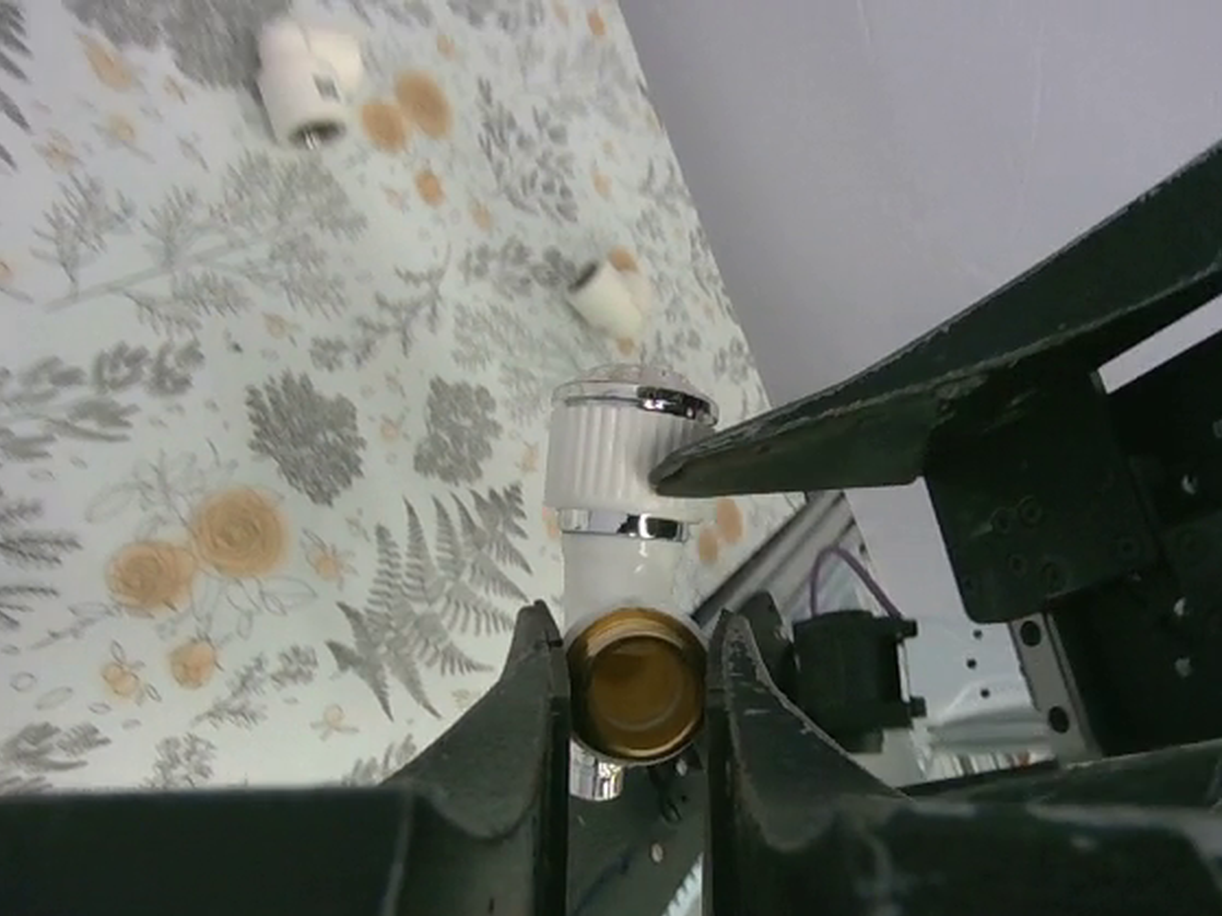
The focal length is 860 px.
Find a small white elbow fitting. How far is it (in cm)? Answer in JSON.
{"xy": [309, 66], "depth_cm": 39.7}
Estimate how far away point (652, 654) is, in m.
0.136
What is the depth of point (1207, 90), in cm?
58.8
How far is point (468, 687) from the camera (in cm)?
44.5
